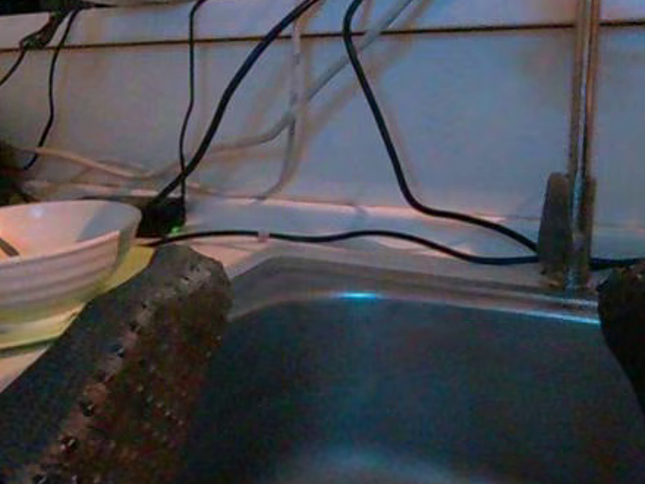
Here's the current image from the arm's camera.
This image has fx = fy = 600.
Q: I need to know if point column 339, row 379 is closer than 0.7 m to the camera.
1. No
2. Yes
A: 2. Yes
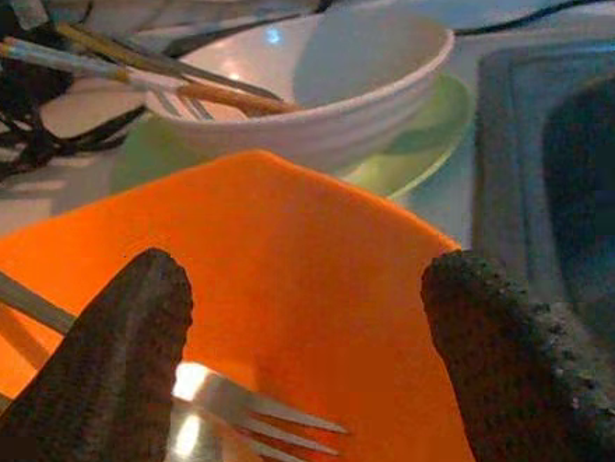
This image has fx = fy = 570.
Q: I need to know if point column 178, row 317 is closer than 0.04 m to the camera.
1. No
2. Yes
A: 1. No
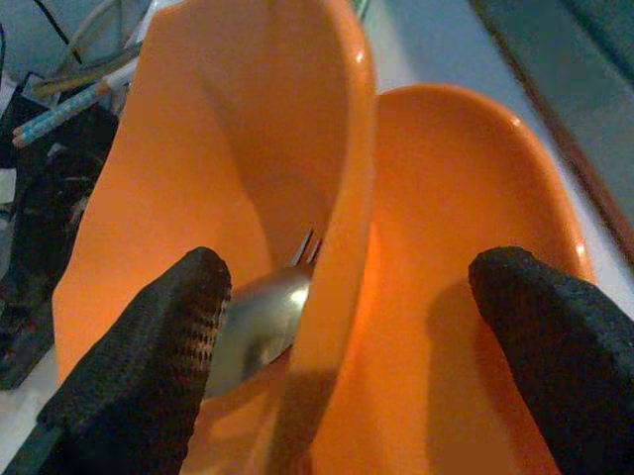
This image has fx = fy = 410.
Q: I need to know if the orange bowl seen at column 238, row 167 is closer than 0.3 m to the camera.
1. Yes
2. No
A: 1. Yes
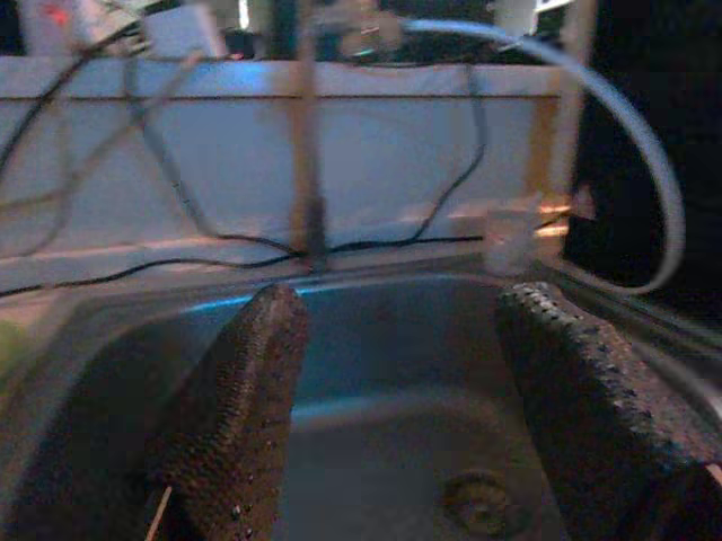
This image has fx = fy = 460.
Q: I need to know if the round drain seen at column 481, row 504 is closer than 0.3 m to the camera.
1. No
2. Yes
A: 1. No
